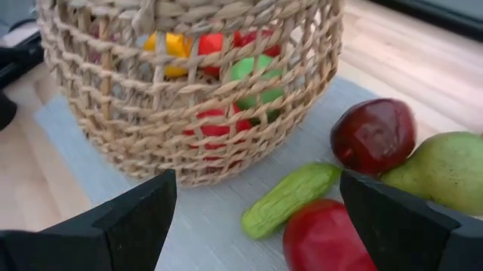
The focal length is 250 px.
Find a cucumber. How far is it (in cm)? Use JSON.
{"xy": [290, 197], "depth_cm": 24.7}
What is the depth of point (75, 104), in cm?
21.5
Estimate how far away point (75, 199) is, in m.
0.337
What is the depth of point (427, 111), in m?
0.303
